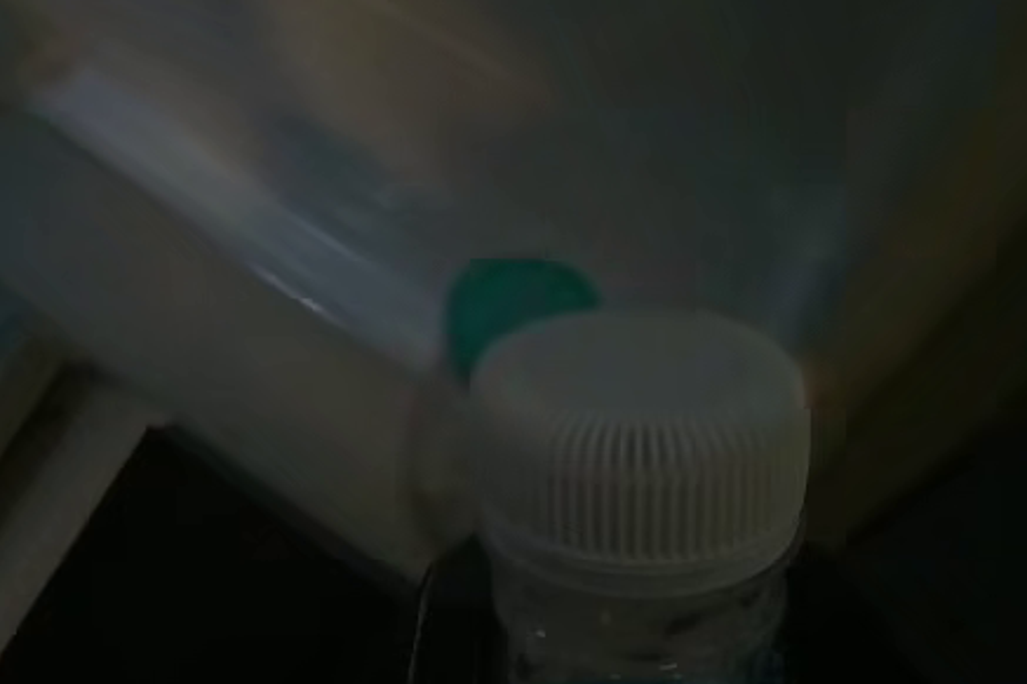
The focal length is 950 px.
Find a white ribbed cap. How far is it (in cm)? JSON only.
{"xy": [642, 440], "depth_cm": 6.9}
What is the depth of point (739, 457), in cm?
7.1
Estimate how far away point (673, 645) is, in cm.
7.3
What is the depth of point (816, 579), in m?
0.081
